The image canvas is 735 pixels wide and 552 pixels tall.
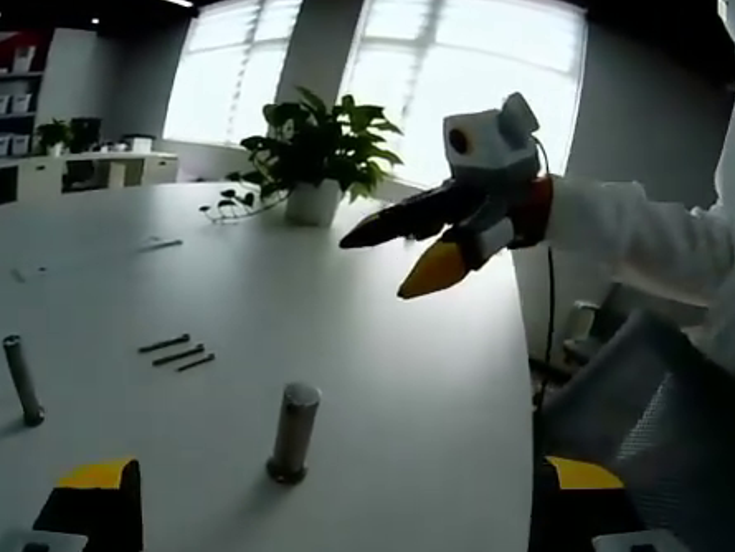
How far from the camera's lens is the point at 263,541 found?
13.7 centimetres

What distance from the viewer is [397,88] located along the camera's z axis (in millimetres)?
2400

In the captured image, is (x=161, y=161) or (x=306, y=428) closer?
(x=306, y=428)

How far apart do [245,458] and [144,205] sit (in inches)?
30.42

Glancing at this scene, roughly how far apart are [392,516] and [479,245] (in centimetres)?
17.6

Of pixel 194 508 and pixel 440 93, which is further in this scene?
pixel 440 93

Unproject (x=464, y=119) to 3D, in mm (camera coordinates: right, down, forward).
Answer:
(82, -130, 262)

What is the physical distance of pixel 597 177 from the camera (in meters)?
1.942

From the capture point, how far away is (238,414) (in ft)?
0.733

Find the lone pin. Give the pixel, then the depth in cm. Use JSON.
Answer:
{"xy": [293, 433], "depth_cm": 16.9}

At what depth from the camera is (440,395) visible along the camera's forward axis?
1.040 feet

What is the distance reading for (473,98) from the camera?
220.8 cm

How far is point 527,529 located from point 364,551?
123mm

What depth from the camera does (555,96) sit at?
1971mm

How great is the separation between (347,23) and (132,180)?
236.6cm

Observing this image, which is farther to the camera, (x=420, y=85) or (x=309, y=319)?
(x=420, y=85)

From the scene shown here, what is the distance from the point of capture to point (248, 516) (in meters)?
0.149

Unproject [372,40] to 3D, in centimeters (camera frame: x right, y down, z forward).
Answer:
(8.9, -191.9, 237.8)

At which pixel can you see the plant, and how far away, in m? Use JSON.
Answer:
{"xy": [311, 157], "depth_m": 0.812}
